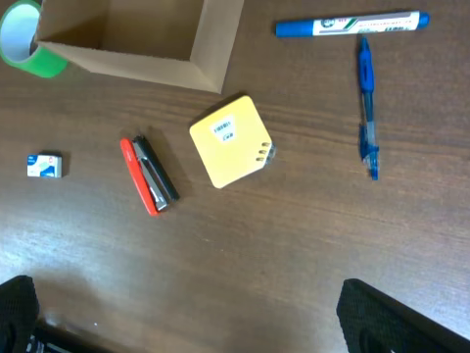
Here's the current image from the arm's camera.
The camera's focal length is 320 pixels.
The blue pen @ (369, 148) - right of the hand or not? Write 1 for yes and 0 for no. 1
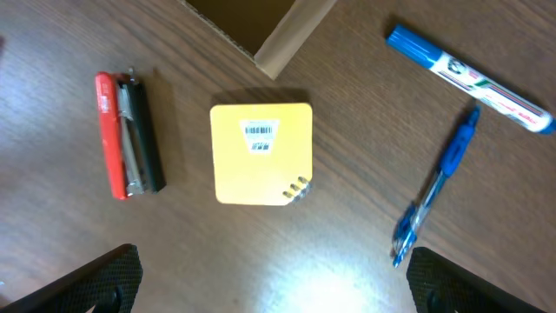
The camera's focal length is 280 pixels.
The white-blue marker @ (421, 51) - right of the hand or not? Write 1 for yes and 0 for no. 1
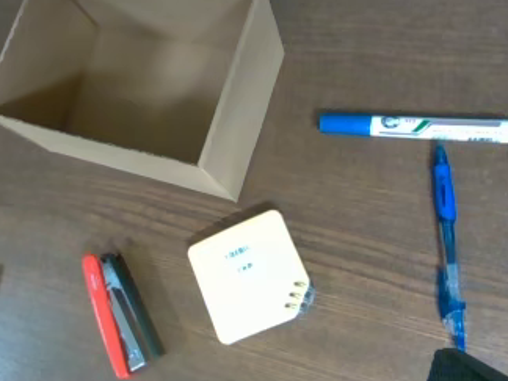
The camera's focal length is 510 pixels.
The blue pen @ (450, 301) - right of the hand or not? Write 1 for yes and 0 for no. 1
